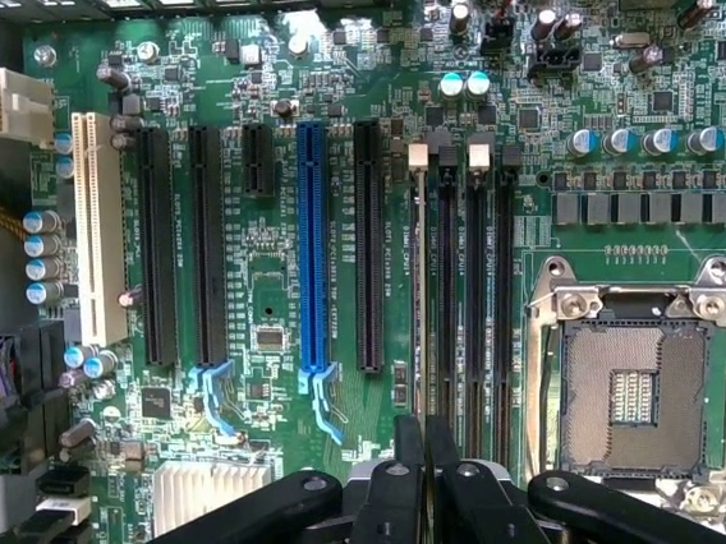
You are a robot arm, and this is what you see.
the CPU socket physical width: 5.0 centimetres
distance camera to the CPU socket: 18.2 centimetres
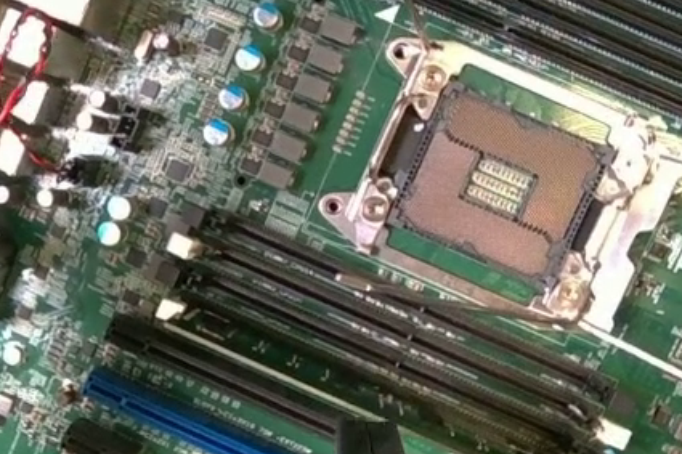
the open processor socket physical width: 8.6 centimetres
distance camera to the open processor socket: 21.0 centimetres
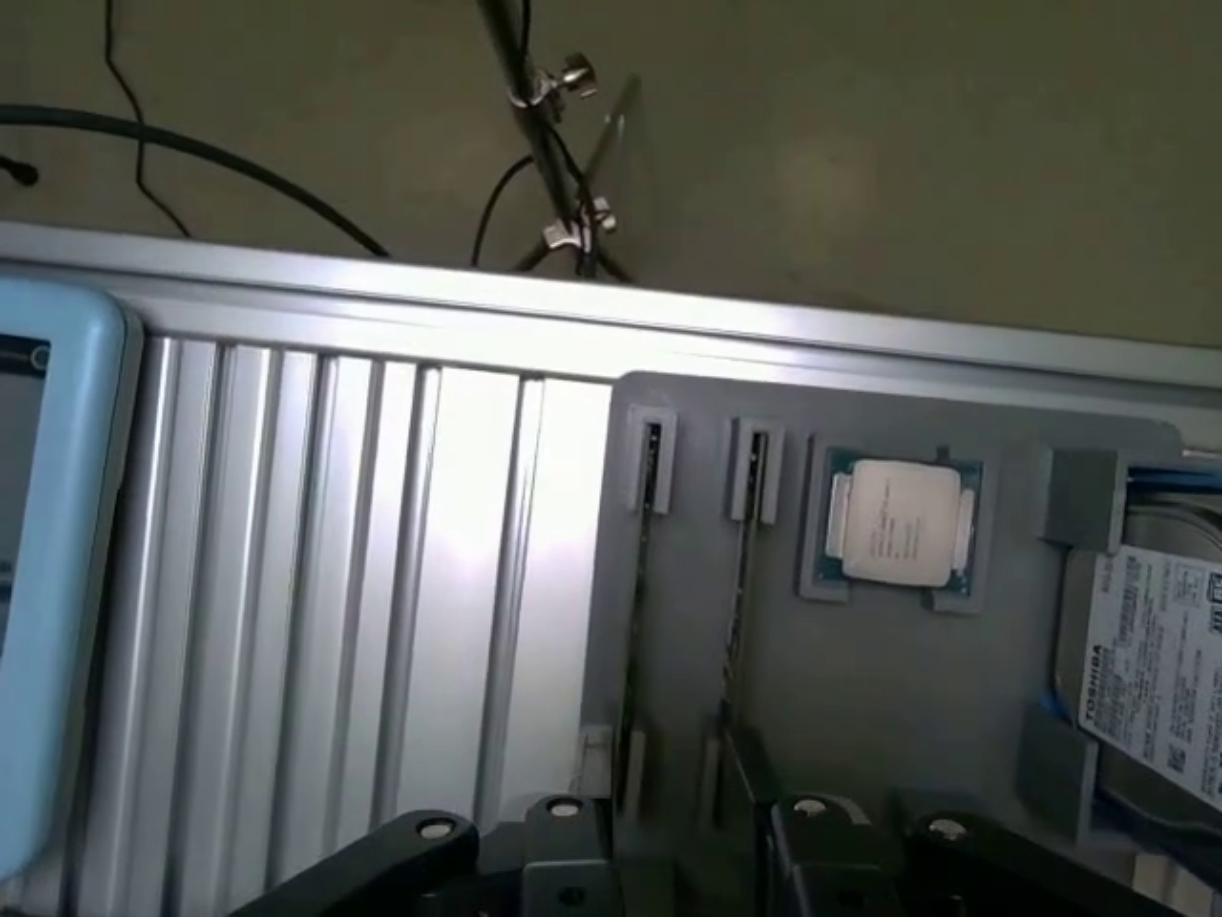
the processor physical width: 5.1 centimetres
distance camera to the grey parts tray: 27.4 centimetres
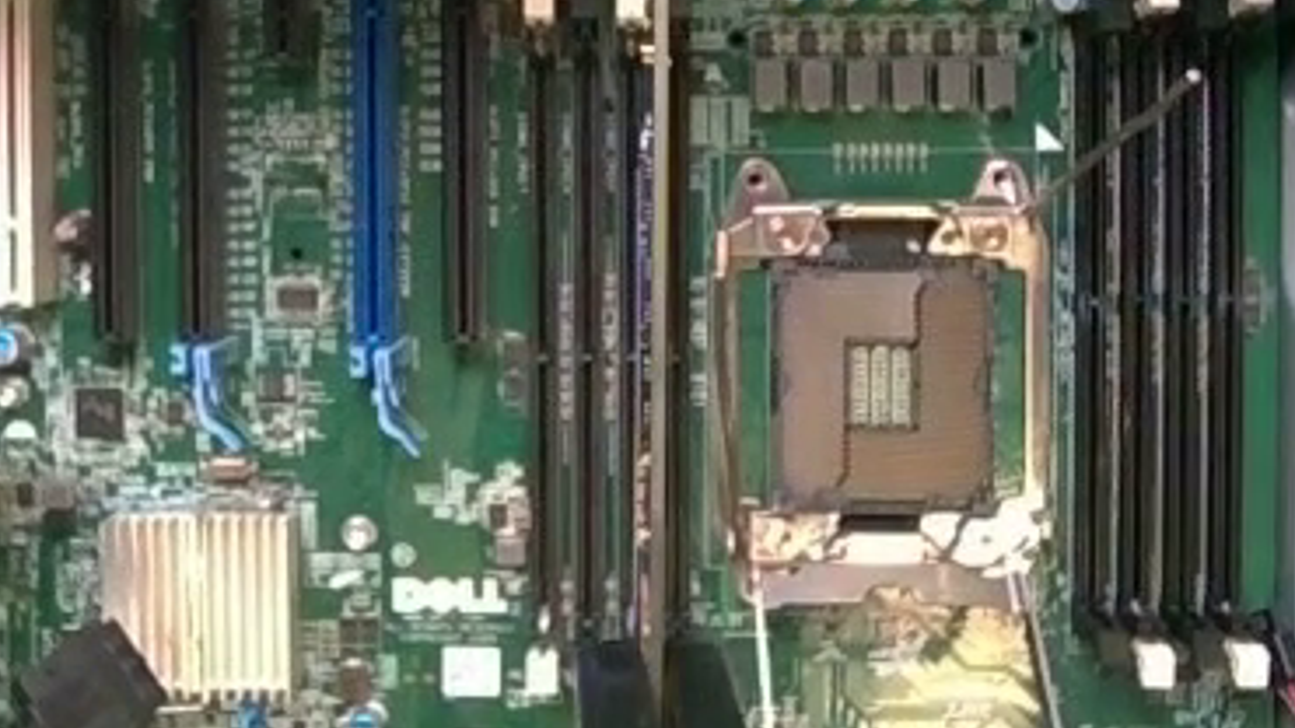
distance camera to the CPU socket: 31.7 centimetres
